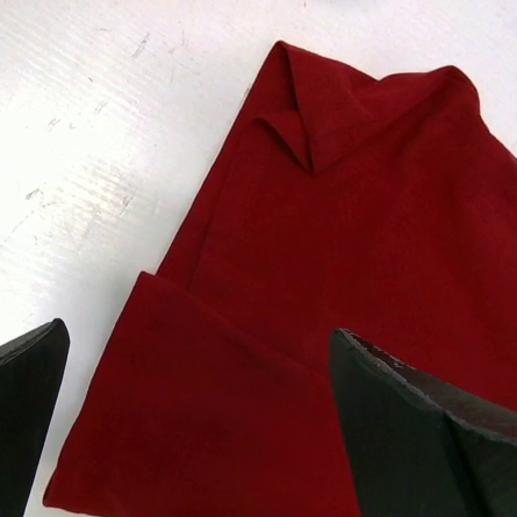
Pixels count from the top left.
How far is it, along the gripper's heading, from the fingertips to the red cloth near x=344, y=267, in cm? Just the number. 11.1
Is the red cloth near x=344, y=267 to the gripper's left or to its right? right
